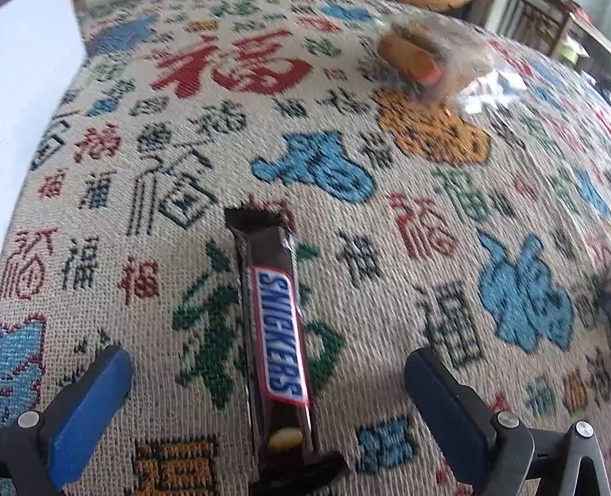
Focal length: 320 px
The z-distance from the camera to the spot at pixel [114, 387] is 8.5cm.
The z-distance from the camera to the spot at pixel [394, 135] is 18.9cm.
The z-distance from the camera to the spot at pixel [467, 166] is 18.8cm.
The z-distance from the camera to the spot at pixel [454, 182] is 17.7cm.
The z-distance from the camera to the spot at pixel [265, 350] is 9.5cm.
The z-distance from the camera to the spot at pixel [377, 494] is 9.1cm.
